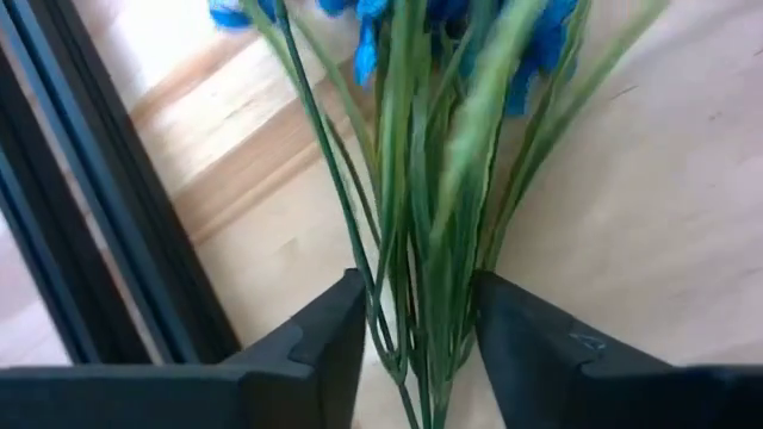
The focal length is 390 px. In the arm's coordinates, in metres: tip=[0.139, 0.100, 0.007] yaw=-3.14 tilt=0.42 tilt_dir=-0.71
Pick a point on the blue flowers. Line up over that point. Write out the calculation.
Blue flowers: at (417, 215)
Going straight down, the gripper lands at: (420, 285)
Gap right in the picture ≈ 0.001 m
Gap up in the picture ≈ 0.020 m
Picture right, in the arm's axes = (cos(yaw), sin(yaw)) = (cos(-3.14), sin(-3.14)) = (-1.000, -0.002)
Picture up, in the arm's axes = (-sin(yaw), cos(yaw)) = (0.002, -1.000)
Move = gap right × picture right + gap up × picture up = 0.001 × (-1.000, -0.002) + 0.020 × (0.002, -1.000) = (-0.001, -0.020) m
Target = tip + move = (0.139, 0.100) + (-0.001, -0.020) = (0.138, 0.080) m
Length of the move = √((-0.001)² + (-0.020)²) = 0.02002 m
Lined up before moving (within 0.02 m)? 0.02002 ≥ 0.02, so no
